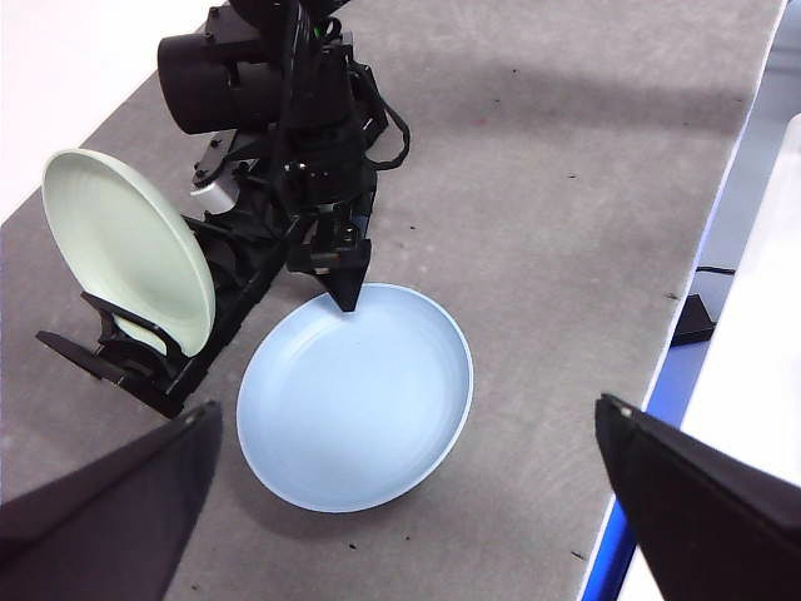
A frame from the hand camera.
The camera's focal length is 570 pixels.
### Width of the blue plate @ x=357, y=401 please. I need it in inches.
7.9 inches

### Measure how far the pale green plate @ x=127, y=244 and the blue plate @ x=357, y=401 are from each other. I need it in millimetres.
255 millimetres

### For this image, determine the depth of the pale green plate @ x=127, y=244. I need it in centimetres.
51.8 centimetres

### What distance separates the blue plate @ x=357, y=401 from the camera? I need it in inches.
18.9 inches

